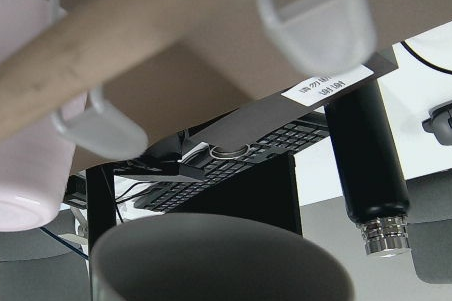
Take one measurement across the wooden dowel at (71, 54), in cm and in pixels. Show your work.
True size ≈ 1.2 cm
Edges: (54, 25), (91, 87)
Size in the image = √((91 − 54)² + (87 − 25)²) = 72 px
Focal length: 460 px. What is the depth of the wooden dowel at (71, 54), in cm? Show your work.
Depth = focal length × true size ÷ size in the image = 460 × 1.2 ÷ 72 = 7.7 cm
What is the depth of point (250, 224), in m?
0.144
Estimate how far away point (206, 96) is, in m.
0.419
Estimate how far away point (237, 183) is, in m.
0.521
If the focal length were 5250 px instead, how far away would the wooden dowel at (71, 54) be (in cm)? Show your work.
Depth = focal length × true size ÷ size in the image = 5250 × 1.2 ÷ 72 = 87.5 cm
